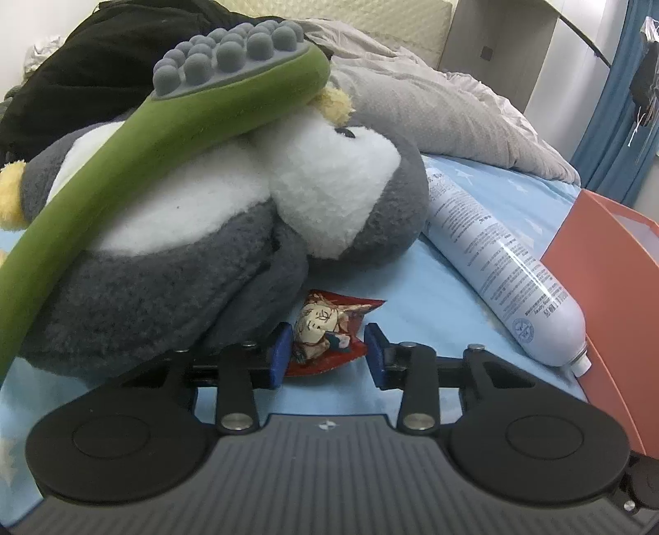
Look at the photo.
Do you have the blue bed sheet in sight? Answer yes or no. yes
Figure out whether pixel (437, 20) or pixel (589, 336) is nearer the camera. pixel (589, 336)
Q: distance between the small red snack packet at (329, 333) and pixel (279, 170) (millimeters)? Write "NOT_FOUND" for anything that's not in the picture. 87 millimeters
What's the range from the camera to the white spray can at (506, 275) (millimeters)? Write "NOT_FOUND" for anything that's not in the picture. 210 millimeters
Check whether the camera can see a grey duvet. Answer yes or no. yes
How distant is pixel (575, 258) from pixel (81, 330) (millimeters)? 335 millimeters
